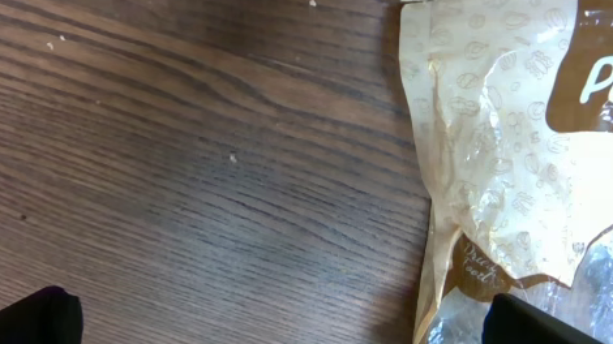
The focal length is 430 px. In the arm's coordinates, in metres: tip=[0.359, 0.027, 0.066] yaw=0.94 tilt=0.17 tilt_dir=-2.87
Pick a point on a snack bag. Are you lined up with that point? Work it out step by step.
Snack bag: pixel (547, 17)
Spot straight below the gripper: (301, 186)
Offset right in the picture ≈ 0.065 m
Offset up in the picture ≈ 0.064 m
Picture right, in the arm's axes = (cos(yaw), sin(yaw)) = (cos(0.94), sin(0.94)) = (0.590, 0.808)
Picture up, in the arm's axes = (-sin(yaw), cos(yaw)) = (-0.808, 0.590)
Move = offset right × picture right + offset up × picture up = 0.065 × (0.590, 0.808) + 0.064 × (-0.808, 0.590) = (-0.013, 0.090) m
Goal = tip + move = (0.359, 0.027) + (-0.013, 0.090) = (0.346, 0.117) m
Length of the move = √((-0.013)² + 0.090²) = 0.091 m
Lined up (within 0.02 m)? 0.091 ≥ 0.02, so no
